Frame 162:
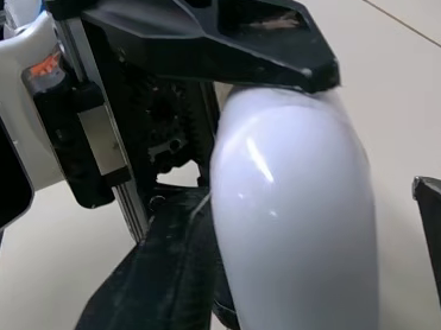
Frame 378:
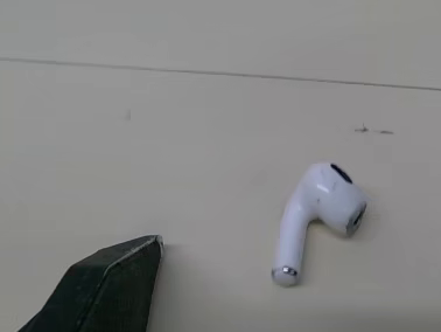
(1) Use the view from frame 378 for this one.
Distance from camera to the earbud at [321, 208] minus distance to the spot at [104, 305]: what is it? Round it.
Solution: 3 cm
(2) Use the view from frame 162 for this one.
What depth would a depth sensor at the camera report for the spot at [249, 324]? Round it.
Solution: 7 cm
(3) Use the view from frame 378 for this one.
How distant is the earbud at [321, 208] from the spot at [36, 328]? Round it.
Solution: 6 cm
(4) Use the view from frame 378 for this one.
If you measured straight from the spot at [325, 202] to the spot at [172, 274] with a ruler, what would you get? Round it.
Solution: 4 cm
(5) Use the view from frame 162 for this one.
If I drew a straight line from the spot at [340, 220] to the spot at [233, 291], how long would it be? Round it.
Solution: 2 cm
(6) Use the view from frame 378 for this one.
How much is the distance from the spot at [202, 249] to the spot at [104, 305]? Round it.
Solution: 4 cm
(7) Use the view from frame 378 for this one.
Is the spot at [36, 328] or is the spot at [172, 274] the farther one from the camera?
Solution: The spot at [172, 274]
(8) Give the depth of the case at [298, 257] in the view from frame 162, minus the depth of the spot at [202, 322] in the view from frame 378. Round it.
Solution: -3 cm
